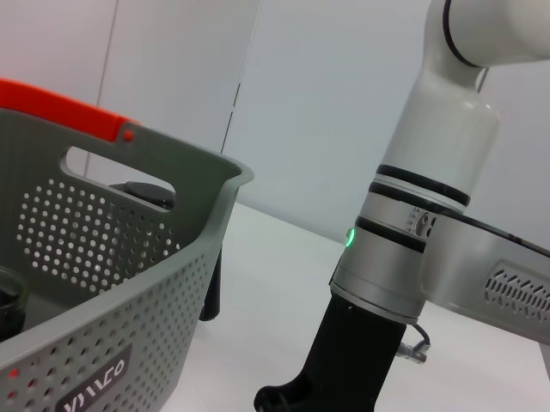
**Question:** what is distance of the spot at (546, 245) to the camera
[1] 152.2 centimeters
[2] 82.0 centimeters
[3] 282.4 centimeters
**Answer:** 2

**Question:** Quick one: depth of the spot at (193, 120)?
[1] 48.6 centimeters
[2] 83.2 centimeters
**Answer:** 2

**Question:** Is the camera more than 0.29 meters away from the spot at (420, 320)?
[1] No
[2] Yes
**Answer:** 2

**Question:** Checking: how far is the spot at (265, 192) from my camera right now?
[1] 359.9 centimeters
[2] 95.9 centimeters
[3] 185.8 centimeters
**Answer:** 2

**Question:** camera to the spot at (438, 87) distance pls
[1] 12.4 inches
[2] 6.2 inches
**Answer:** 1

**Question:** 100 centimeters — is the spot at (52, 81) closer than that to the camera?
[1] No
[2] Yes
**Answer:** 2

